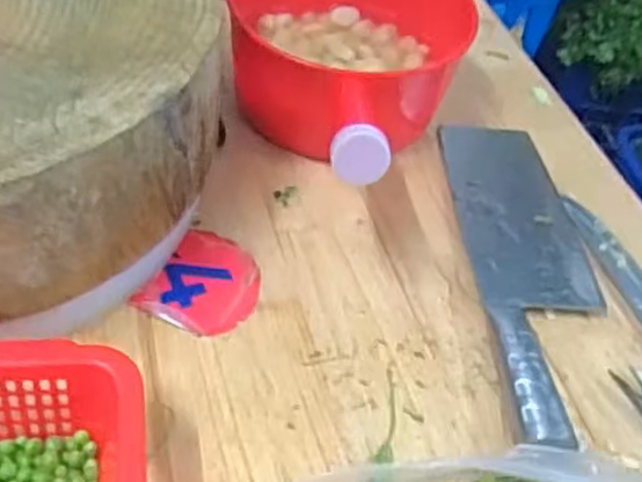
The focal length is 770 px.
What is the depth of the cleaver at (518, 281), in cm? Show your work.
Edges: (483, 126), (577, 448)
Real size ≈ 25.2 cm
Apparent size = √((577 - 483)² + (448 - 126)²) = 335 px
Distance = focal length × real size / apparent size = 770 × 25.2 / 335 = 57.9 cm
